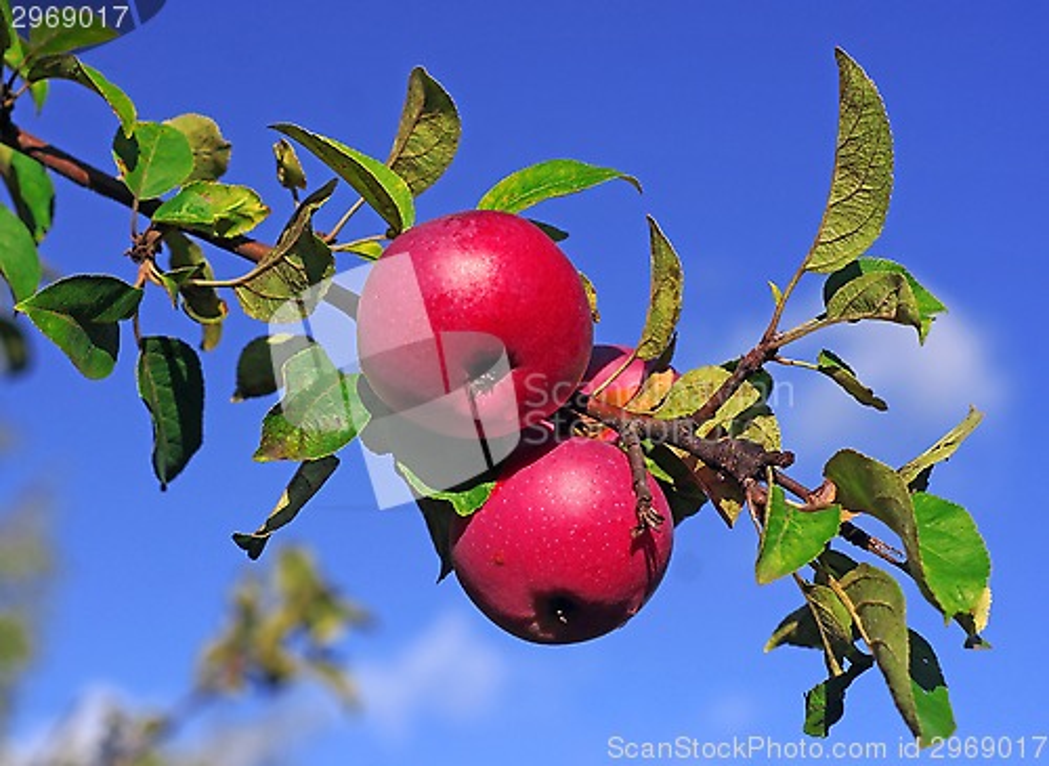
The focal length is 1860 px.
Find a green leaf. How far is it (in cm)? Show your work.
Position in the image: (854, 173)
Edges: (840, 267), (859, 66)
Size in pixels = sqrt((859 - 840)^2 + (267 - 66)^2) = 202 px
True size: about 6.0 cm
Depth = focal length * true size / size in pixels = 1860 * 6.0 / 202 = 55.2 cm
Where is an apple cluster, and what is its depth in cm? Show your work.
Position in the image: (496, 408)
Edges: (429, 223), (601, 634)
Size in pixels = sqrt((601 - 429)^2 + (634 - 223)^2) = 446 px
True size: about 12.9 cm
Depth = focal length * true size / size in pixels = 1860 * 12.9 / 446 = 53.8 cm
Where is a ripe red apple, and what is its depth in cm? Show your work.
Position in the image: (475, 324)
Edges: (357, 322), (592, 328)
Size in pixels = sqrt((592 - 357)^2 + (328 - 322)^2) = 235 px
True size: about 6.6 cm
Depth = focal length * true size / size in pixels = 1860 * 6.6 / 235 = 52.2 cm
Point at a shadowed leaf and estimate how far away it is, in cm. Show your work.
Position in the image: (170, 401)
Edges: (166, 338), (166, 487)
Size in pixels = 487 - 338 = 149 px
True size: about 4.9 cm
Depth = focal length * true size / size in pixels = 1860 * 4.9 / 149 = 61.2 cm
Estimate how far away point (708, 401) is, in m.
0.556
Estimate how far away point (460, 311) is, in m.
0.519
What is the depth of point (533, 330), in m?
0.525
